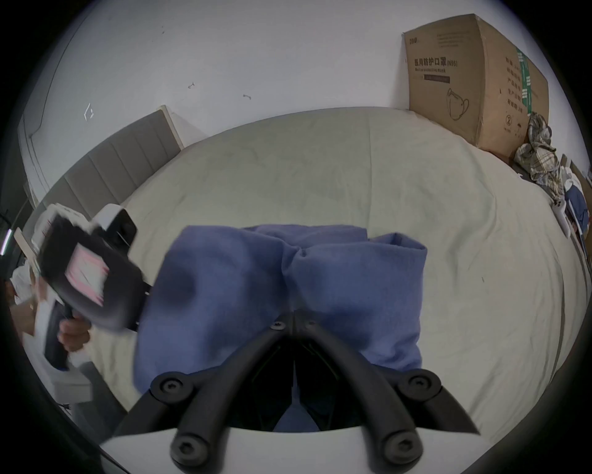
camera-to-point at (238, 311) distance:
11 centimeters
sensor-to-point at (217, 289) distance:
12 centimeters
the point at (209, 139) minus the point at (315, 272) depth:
75 centimeters
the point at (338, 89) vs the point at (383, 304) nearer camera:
The point at (383, 304)
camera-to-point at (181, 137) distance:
95 centimeters
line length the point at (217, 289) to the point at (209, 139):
108 centimeters
